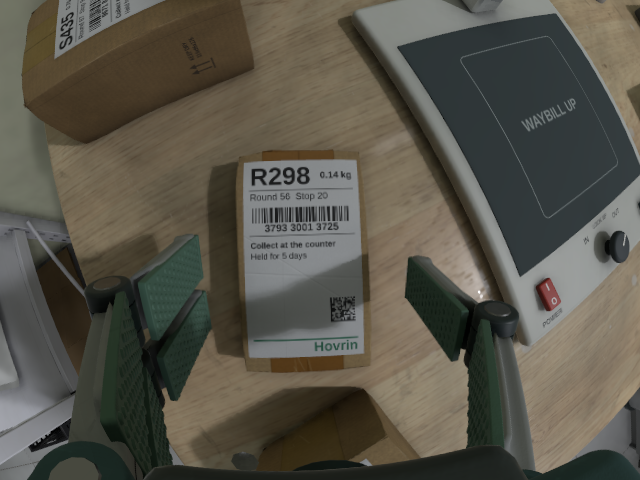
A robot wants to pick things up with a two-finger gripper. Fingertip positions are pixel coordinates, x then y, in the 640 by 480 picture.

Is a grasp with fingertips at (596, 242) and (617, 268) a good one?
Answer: Yes

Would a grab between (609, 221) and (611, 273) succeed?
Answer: Yes

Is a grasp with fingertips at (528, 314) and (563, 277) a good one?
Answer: Yes

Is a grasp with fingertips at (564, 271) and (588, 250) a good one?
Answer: No

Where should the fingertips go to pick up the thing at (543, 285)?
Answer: [[531, 306], [559, 282]]

